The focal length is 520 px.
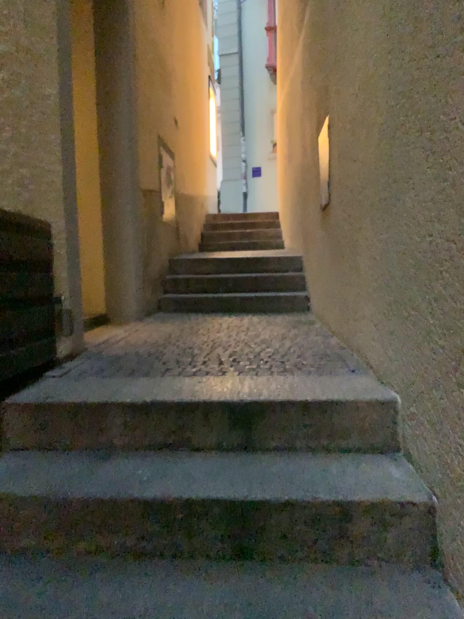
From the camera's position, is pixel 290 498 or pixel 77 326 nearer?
pixel 290 498

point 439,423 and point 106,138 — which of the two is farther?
point 106,138

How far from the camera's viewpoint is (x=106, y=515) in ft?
4.59

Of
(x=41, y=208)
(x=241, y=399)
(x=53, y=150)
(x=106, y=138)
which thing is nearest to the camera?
(x=241, y=399)

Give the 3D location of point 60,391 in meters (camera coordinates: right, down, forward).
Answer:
(-0.62, 0.33, 1.90)

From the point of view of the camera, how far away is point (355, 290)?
2.38m

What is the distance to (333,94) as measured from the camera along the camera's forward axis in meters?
2.87

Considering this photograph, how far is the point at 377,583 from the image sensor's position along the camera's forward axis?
4.22 ft

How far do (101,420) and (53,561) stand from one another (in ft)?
1.48

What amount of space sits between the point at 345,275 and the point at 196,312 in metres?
2.10

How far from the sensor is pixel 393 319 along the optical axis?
5.55ft

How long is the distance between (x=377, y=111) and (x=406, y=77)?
0.34m

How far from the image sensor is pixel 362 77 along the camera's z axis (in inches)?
81.8

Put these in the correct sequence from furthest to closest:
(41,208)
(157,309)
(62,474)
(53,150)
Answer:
(157,309) → (53,150) → (41,208) → (62,474)

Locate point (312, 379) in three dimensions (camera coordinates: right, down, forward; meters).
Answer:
(0.31, 0.29, 1.97)

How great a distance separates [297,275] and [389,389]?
10.6ft

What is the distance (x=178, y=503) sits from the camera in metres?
1.40

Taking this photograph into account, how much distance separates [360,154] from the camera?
219cm

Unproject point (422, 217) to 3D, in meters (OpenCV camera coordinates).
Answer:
(0.52, -0.23, 1.40)

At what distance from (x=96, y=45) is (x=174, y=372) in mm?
3059

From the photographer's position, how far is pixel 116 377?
2076 millimetres

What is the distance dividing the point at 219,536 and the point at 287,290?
359cm

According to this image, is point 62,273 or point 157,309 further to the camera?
point 157,309
